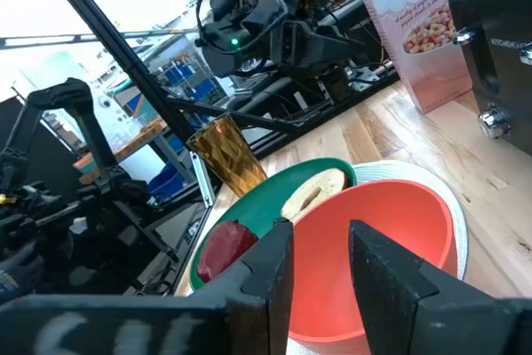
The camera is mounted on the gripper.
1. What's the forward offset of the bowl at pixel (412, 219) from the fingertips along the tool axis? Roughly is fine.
Around 0.14 m forward.
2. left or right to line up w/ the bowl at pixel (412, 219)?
I'm going with right.
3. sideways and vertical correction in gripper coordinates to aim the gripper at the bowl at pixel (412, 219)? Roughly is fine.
It's 0.09 m right and 0.07 m down.
